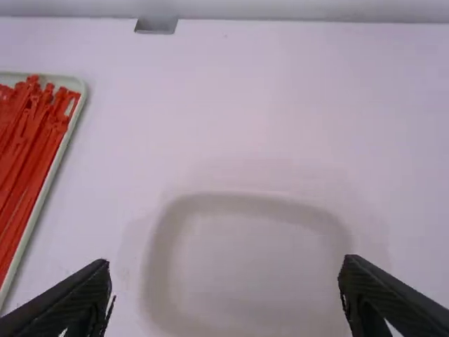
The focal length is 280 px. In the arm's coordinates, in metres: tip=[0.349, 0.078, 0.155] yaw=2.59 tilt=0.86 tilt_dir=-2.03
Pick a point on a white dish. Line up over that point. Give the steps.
White dish: pixel (245, 260)
Spot straight below the gripper: (248, 282)
Error right in the picture ~ -0.002 m
Error up in the picture ~ 0.021 m
Picture right, in the arm's axes = (cos(yaw), sin(yaw)) = (cos(2.59), sin(2.59)) = (-0.852, 0.524)
Picture up, in the arm's axes = (-sin(yaw), cos(yaw)) = (-0.524, -0.852)
Move = error right * picture right + error up * picture up = -0.002 * (-0.852, 0.524) + 0.021 * (-0.524, -0.852) = (-0.009, -0.019) m
Goal = tip + move = (0.349, 0.078) + (-0.009, -0.019) = (0.340, 0.059) m
Length of the move = sqrt((-0.009)**2 + (-0.019)**2) = 0.021 m
Already lined up (within 0.02 m)? 0.021 >= 0.02, so no
